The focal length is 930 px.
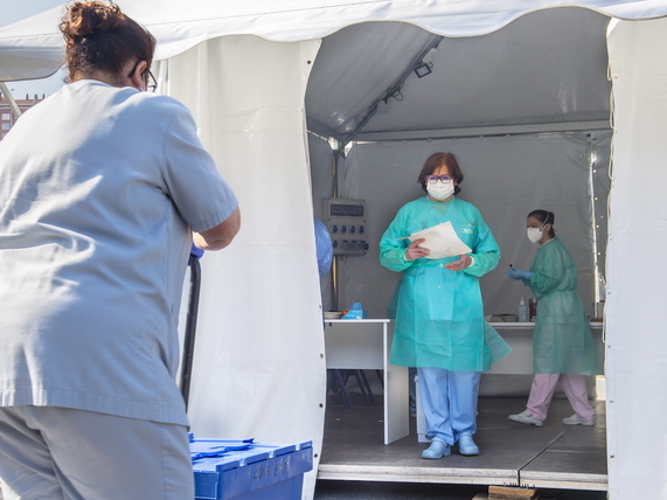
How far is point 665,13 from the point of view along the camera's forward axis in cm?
373

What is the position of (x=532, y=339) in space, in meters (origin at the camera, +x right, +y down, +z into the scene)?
(1.60, 0.72, 7.50)

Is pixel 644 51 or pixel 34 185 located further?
pixel 644 51

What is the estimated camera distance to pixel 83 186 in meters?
1.77

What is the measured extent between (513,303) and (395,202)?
1445 millimetres

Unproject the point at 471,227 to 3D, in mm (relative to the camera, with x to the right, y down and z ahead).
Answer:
(812, -134, 5477)

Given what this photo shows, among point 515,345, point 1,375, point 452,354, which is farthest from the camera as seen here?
point 515,345

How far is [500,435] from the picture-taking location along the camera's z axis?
239 inches

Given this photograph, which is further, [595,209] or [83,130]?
[595,209]

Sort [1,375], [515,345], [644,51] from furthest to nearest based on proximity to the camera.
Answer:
[515,345] > [644,51] > [1,375]

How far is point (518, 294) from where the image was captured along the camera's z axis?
8479 millimetres

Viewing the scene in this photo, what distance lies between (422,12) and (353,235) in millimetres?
4496

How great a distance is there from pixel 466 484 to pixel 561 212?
13.8 ft

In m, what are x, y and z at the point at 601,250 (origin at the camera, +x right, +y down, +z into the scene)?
(2.40, 0.01, 8.36)

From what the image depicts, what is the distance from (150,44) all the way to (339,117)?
607 centimetres

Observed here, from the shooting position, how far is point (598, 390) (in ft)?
28.0

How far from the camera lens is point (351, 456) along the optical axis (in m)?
5.08

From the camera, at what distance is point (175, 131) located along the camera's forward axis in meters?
1.84

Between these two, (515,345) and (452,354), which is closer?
(452,354)

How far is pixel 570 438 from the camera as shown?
5.91 meters

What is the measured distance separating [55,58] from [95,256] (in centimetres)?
336

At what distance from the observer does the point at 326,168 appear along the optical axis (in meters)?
8.31

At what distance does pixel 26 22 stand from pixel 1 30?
0.14 meters
